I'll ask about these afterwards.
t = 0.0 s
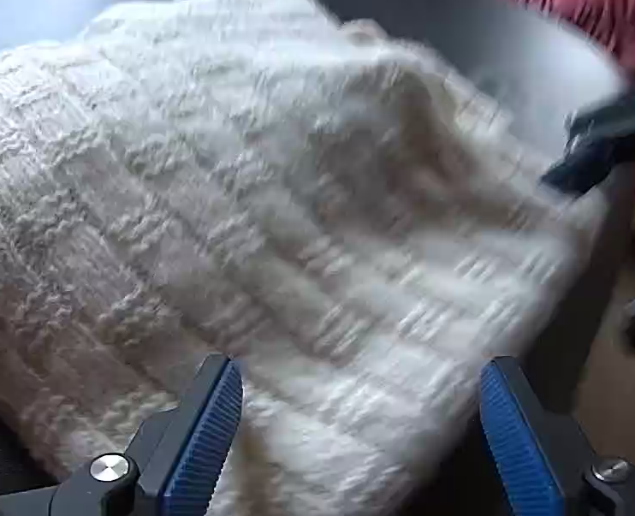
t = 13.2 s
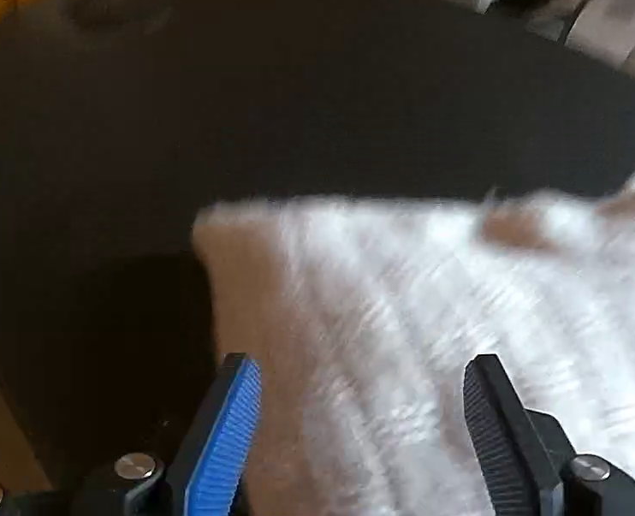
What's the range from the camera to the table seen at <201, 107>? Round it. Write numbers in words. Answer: Fifteen inches
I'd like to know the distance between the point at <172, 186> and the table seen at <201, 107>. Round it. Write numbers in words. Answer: Four inches
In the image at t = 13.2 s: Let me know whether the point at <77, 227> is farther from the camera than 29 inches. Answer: No
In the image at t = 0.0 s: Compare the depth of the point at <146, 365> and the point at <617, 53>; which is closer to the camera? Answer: The point at <146, 365>
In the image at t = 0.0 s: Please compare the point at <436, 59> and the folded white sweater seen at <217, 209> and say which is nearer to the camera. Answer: The folded white sweater seen at <217, 209>
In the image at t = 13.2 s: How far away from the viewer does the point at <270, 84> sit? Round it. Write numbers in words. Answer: Sixteen inches
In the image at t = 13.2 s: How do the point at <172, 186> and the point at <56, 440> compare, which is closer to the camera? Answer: The point at <56, 440>
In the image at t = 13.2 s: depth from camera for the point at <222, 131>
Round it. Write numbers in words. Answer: Fourteen inches
